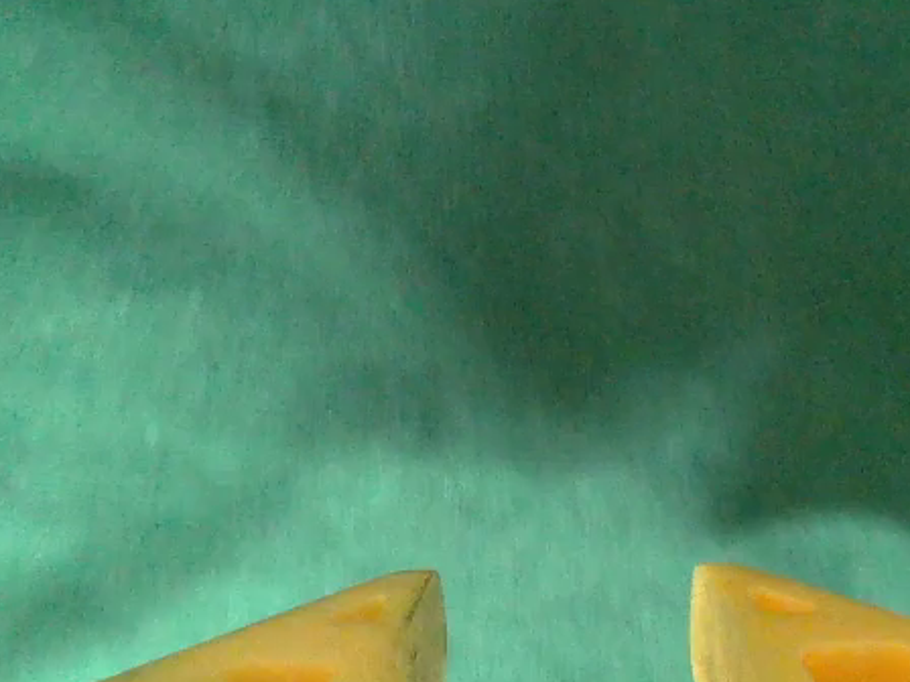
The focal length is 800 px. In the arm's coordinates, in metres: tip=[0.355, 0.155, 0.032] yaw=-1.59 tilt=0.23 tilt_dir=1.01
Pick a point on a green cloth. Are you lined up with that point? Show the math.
Green cloth: pixel (559, 212)
Going straight down, the gripper lands at: (591, 522)
Gap right in the image ~ -0.004 m
Gap up in the image ~ 0.044 m
Image right, in the arm's axes = (cos(yaw), sin(yaw)) = (cos(-1.59), sin(-1.59)) = (-0.019, -1.000)
Image up, in the arm's axes = (-sin(yaw), cos(yaw)) = (1.000, -0.019)
Move = gap right * image right + gap up * image up = -0.004 * (-0.019, -1.000) + 0.044 * (1.000, -0.019) = (0.044, 0.003) m
New position = tip + move = (0.355, 0.155) + (0.044, 0.003) = (0.399, 0.158) m
Length of the move = sqrt(0.044**2 + 0.003**2) = 0.044 m
Lined up (within 0.02 m)? 0.044 >= 0.02, so no
